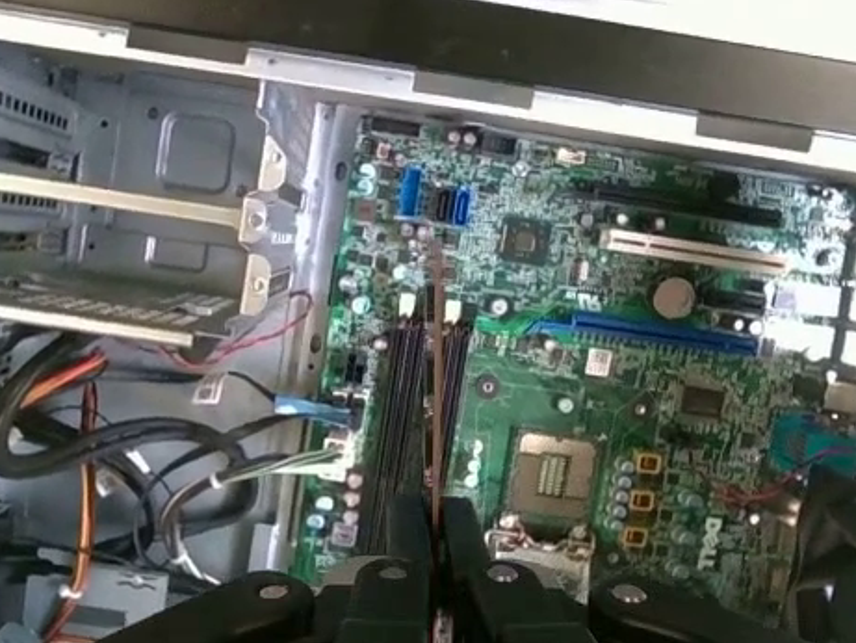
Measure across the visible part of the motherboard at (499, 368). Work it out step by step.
Real span ≈ 23.5 cm
Edges: (325, 343), (814, 415)
Apparent span = √((814 − 325)² + (415 − 343)²) = 494 px
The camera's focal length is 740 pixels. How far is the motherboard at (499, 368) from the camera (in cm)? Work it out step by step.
Distance from the camera = focal length × real span ÷ apparent span = 740 × 23.5 ÷ 494 = 35.2 cm
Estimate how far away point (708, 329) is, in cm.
35.2
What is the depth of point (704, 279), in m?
0.350
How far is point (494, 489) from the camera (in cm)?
35.7
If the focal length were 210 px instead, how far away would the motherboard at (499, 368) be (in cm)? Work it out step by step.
Distance from the camera = focal length × real span ÷ apparent span = 210 × 23.5 ÷ 494 = 10.0 cm
